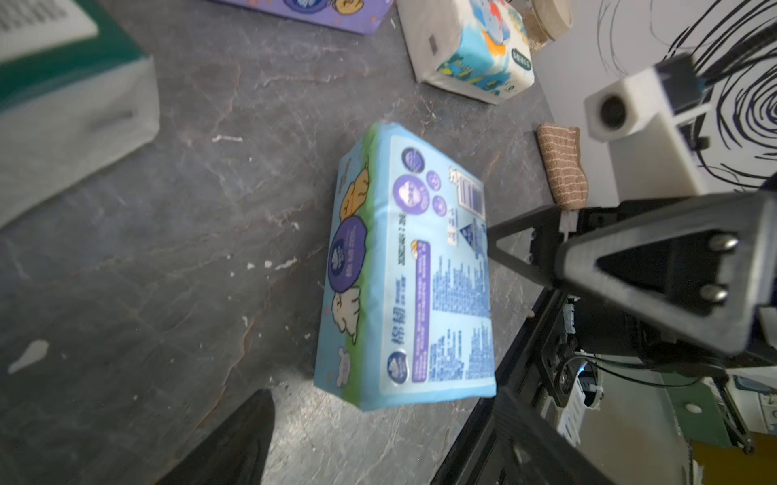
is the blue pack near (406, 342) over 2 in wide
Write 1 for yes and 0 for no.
1
